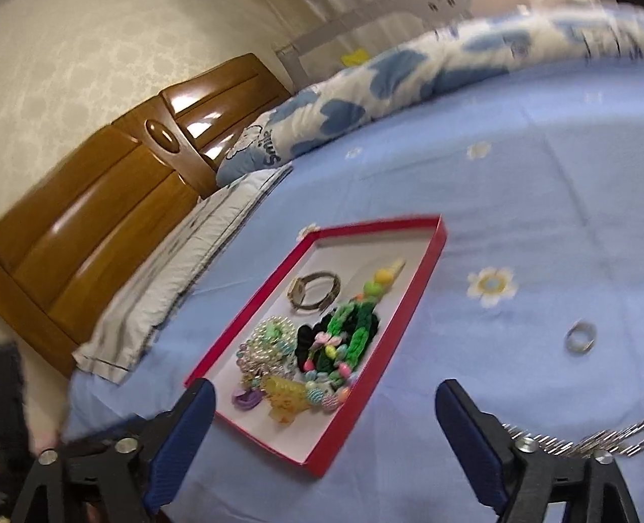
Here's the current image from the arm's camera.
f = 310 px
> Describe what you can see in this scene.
A shallow red-rimmed box holding a watch and colourful beaded jewellery and hair ties sits on a bed, with a ring and a silver chain lying to its right. Behind it are a wooden headboard, a pillow and a patterned quilt. Dark gripper fingers reach in from the bottom of the view.
> What is the distance between the red-rimmed tray at [422, 273] and the watch at [313, 290], measured point to point in centimeters?
Just about 15.3cm.
> How distant is the grey-white pillow at [175, 273] from the rolled blue-and-white quilt at [468, 61] in centimeters?
It comes to 94.8cm.
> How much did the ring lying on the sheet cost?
The photo doesn't show what the ring cost, so I can't tell.
> If you measured from the camera, would the grey-white pillow at [175, 273] or the wooden headboard at [89, 223] be closer?
Pretty sure it's the grey-white pillow.
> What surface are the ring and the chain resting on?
A blue bed sheet with a flower pattern.
> Find the difference in distance from the camera, the rolled blue-and-white quilt at [468, 61] versus the red-rimmed tray at [422, 273]. Use centimeters.
38.1cm behind.
